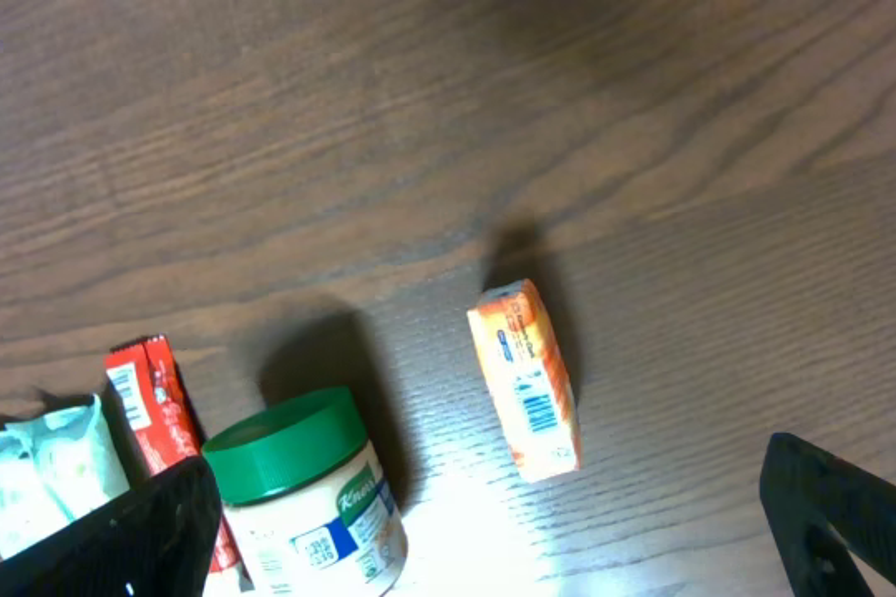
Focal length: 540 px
- Closer to the jaws, the pale mint packet or is it the orange box seen at (516, 345)?
- the orange box
- quick one: wrist camera frame, up or down for the fingers to point at the jar
- down
- By how much, and which way, is the jar off to the side of the gripper?
- left: 0.065 m
- How far in front of the tool tip does the jar sit along the approach axis, ignoring sideways offset?
- ~0.084 m
- Is the gripper more to the left than the red pack is? (yes/no)
- no
- Robot self-check: advance 0.2 m in gripper direction; still short of the red pack? (yes/no)
- no
